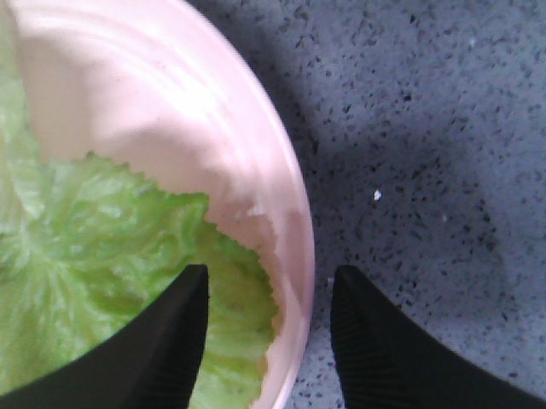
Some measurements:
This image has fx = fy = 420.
Depth estimate for the spot at pixel [509, 154], please. Round it.
14 centimetres
How far from the spot at pixel [291, 225] is the spot at pixel [509, 154]? Round it.
8 centimetres
What's the as-the-crow-flies distance from the spot at pixel [128, 276] to the spot at pixel [78, 293]? Round it.
2 centimetres
how far apart the spot at pixel [371, 56] and the spot at pixel [25, 358]
Round it.
16 centimetres
the depth at the spot at pixel [78, 293]? Round it.
14 centimetres
the depth at the spot at pixel [128, 276]? Round it.
14 centimetres
Range to the spot at pixel [25, 358]? Round it.
14 centimetres
Estimate the camera's range to the spot at pixel [291, 225]. Round it.
13 centimetres
